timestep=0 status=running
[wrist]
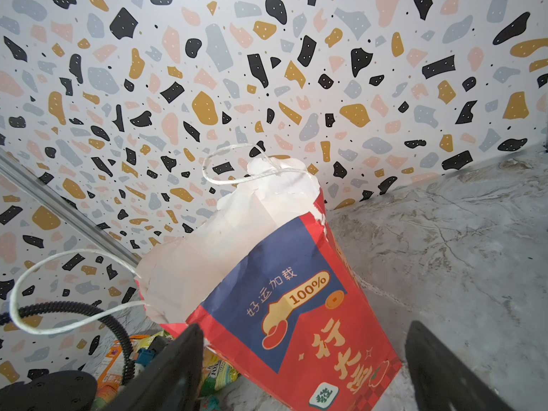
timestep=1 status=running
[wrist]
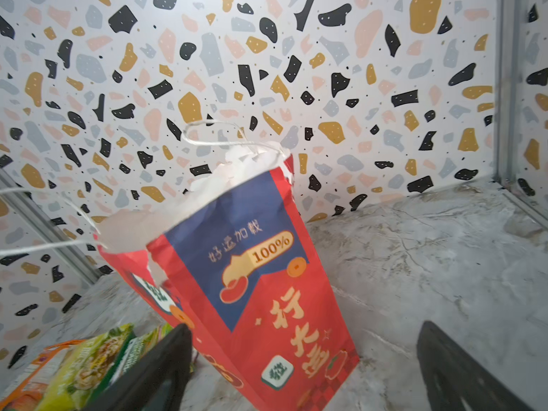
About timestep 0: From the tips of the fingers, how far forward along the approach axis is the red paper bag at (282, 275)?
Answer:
It's 8.1 cm.
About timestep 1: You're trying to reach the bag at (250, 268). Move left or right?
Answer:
Confirmed: left.
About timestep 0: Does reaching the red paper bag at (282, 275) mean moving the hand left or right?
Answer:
Left, that's it.
